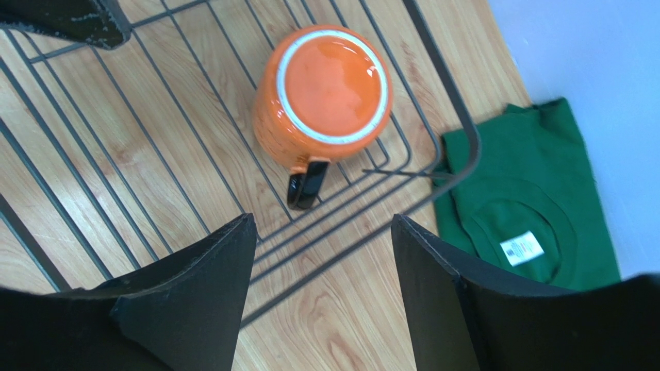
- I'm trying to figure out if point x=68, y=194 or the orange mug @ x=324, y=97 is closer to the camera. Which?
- The orange mug @ x=324, y=97 is nearer the lens.
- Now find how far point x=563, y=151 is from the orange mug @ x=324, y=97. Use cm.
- ~30.9 cm
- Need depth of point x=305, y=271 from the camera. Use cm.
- It's about 30.4 cm away.
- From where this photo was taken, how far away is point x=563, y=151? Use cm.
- Point x=563, y=151 sits about 36.3 cm away.
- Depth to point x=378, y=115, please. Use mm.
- About 208 mm from the camera.
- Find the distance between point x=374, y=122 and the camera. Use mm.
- Around 207 mm.
